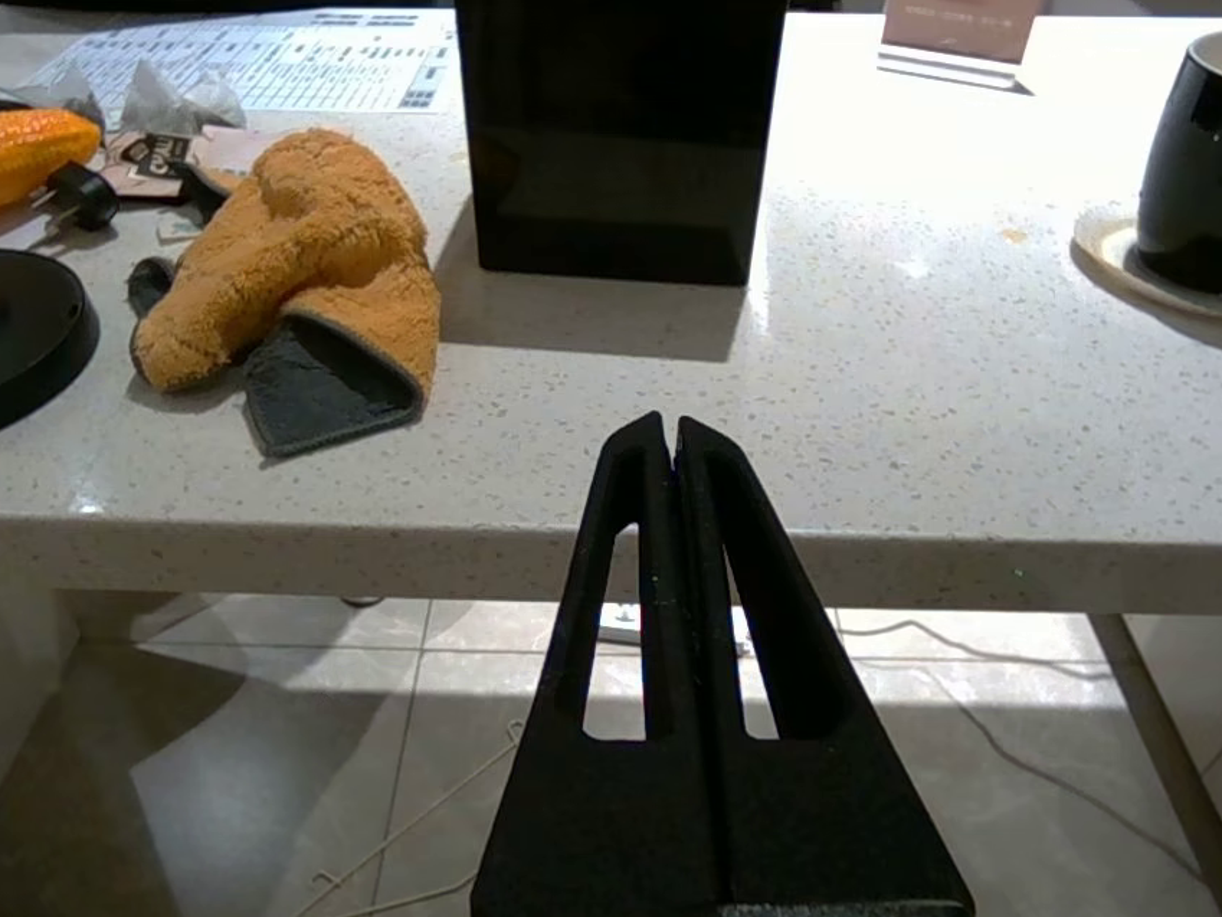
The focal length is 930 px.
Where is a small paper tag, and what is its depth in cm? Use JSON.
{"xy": [956, 9], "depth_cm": 65.0}
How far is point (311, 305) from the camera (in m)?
0.381
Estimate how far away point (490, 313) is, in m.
0.437
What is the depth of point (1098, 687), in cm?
132.2
